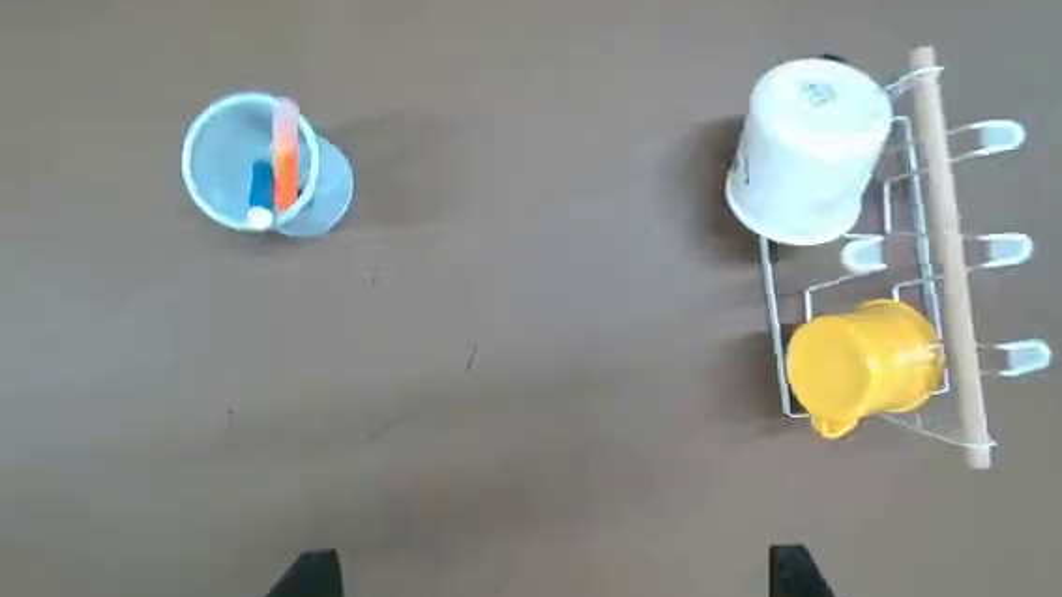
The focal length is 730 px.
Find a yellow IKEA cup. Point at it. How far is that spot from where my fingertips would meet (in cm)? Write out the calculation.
Where the fingertips would meet: at (562, 551), depth: about 15.6 cm
Yellow IKEA cup: at (858, 364), depth: about 43.1 cm
Ahead = object depth - fingertip depth = 43.1 - 15.6 = 27.5 cm
Right of the fingertips: about 16.1 cm
Down from the fingertips: about -1.5 cm
Total distance = sqrt(ahead^2 + right^2 + down^2) = sqrt(27.5^2 + 16.1^2 + (-1.5)^2) = 31.9 cm
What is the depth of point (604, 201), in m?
0.582
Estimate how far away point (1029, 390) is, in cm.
59.8
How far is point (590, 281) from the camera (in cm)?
58.3
